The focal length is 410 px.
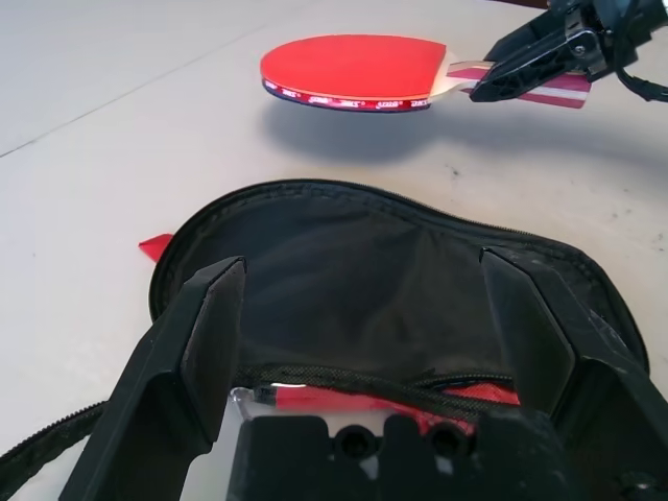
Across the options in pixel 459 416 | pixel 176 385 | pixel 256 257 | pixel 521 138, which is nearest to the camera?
pixel 176 385

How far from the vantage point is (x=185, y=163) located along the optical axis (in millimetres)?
327

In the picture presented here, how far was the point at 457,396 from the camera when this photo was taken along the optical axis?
189mm

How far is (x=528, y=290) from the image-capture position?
91mm

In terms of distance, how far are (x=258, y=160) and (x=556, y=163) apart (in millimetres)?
247

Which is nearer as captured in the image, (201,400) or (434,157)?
(201,400)

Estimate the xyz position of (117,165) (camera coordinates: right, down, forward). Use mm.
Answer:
(-170, -69, 322)

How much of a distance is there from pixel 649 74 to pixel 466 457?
1.791 ft

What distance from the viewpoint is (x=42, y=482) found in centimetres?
17.2

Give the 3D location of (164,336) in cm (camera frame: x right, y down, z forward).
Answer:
(-3.4, 1.7, 8.2)

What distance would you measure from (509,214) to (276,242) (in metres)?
0.169

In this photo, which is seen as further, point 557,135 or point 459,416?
point 557,135

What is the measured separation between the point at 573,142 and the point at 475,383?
0.272 metres

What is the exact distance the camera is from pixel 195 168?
0.323 m

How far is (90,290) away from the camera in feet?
0.781

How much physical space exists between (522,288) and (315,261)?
0.170 metres

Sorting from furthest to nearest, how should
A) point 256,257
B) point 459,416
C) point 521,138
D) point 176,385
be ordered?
point 521,138
point 256,257
point 459,416
point 176,385

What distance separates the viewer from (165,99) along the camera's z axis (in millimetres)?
397

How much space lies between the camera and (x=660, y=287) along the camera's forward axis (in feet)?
0.836

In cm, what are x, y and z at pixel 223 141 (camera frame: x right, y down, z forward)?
(-9.3, -9.5, 35.0)

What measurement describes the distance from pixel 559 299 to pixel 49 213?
0.314 m

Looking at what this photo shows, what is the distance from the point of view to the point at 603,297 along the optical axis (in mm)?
231

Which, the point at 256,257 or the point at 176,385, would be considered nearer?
the point at 176,385
